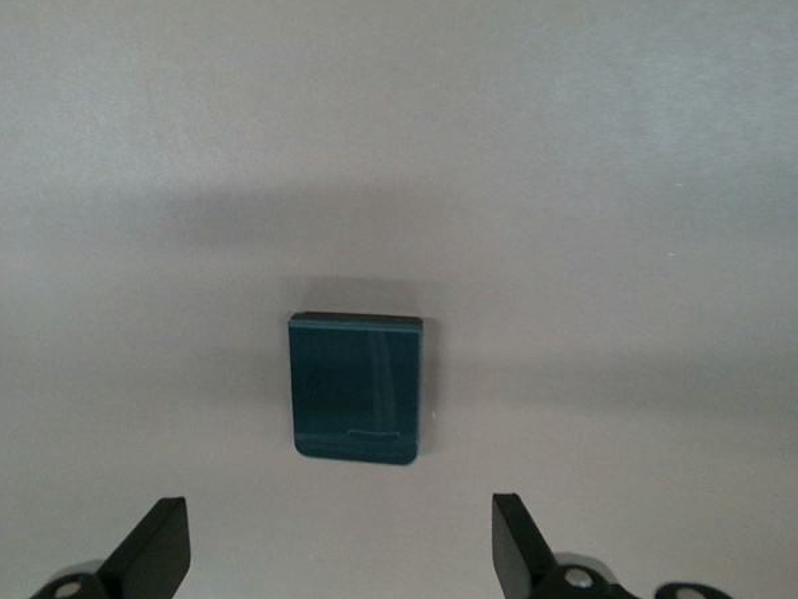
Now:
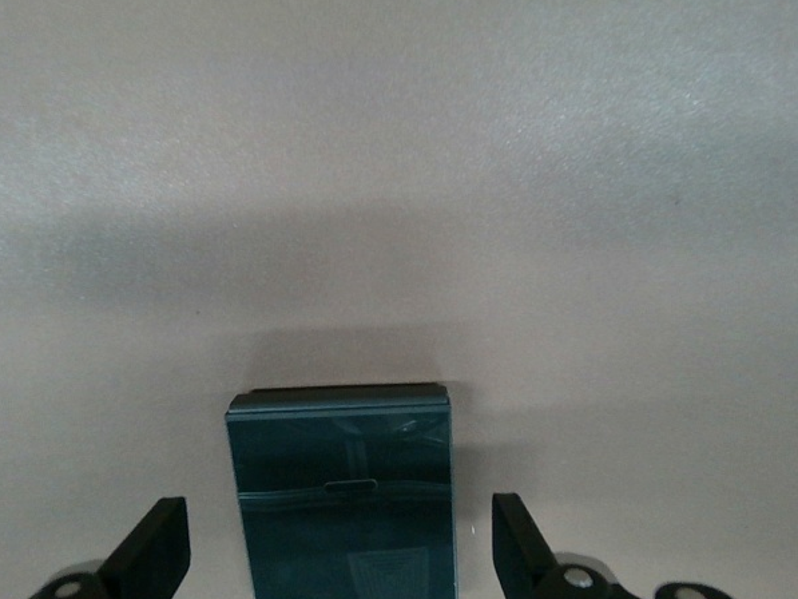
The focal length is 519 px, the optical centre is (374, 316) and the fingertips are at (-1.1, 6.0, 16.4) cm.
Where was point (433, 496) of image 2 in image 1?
[407, 385]
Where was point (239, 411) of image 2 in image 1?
[297, 321]
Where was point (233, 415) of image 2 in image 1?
[293, 323]
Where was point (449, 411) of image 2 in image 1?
[421, 334]
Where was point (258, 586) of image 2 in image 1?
[296, 433]
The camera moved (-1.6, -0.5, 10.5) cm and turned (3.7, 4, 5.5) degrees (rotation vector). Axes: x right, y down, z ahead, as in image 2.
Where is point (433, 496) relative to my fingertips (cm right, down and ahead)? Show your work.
Same point in image 1: (407, 385)
Lens distortion: small
With the camera's turn undone = (407, 385) rotated by (-3.7, -4, -5.5) degrees = (379, 417)
Disparity in y = 417 - 496 = -79 px
Pixels from centre = 417 - 316 = 101 px
Depth = (focal length * move down - pixels from centre * move ahead) / disparity = (519 * (-0.5) - 101 * 10.5) / (-79) = (-259.5 - 1060.5) / (-79) = -1320 / (-79) = 16.7 cm
Right of the camera = (x - centre x) * depth / focal length = (433 - 374) * 16.7 / 519 = 1.9 cm
Down from the camera = (y - centre y) * depth / focal length = (496 - 316) * 16.7 / 519 = 5.8 cm
Offset = (right, down, depth) - fingertips = (1.9, 5.8, 16.7) - (-1.1, 6.0, 16.4) = (3.0, -0.2, 0.3) cm
Between the fingers? maybe
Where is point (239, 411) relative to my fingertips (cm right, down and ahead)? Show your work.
Same point in image 1: (297, 321)
Lens distortion: small
With the camera's turn undone = (297, 321) rotated by (-3.7, -4, -5.5) degrees = (262, 364)
Disparity in y = 364 - 411 = -47 px
Pixels from centre = 364 - 316 = 48 px
Depth = (focal length * move down - pixels from centre * move ahead) / disparity = (519 * (-0.5) - 48 * 10.5) / (-47) = (-259.5 - 504) / (-47) = -763.5 / (-47) = 16.2 cm
Right of the camera = (x - centre x) * depth / focal length = (239 - 374) * 16.2 / 519 = -4.2 cm
Down from the camera = (y - centre y) * depth / focal length = (411 - 316) * 16.2 / 519 = 3.0 cm
Offset = (right, down, depth) - fingertips = (-4.2, 3.0, 16.2) - (-1.1, 6.0, 16.4) = (-3.1, -3.0, -0.2) cm
Between the fingers? no
